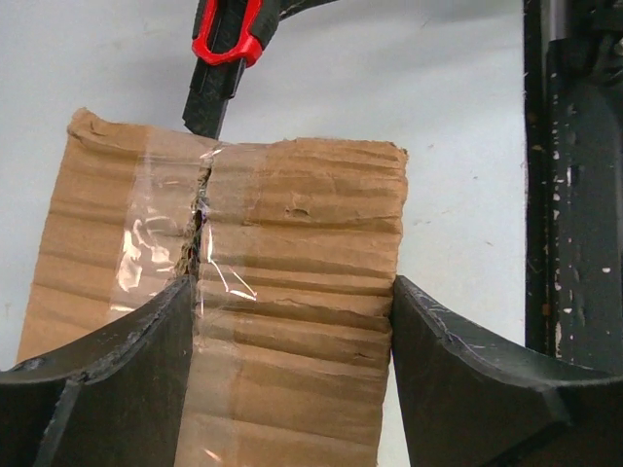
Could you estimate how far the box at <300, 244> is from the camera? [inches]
5.5 inches.
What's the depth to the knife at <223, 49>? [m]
0.168 metres.
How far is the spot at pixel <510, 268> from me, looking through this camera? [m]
0.321 metres.
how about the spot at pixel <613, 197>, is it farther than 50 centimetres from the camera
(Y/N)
N.
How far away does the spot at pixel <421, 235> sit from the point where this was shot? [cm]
34.5 centimetres.
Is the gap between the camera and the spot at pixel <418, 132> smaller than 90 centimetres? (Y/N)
Y.
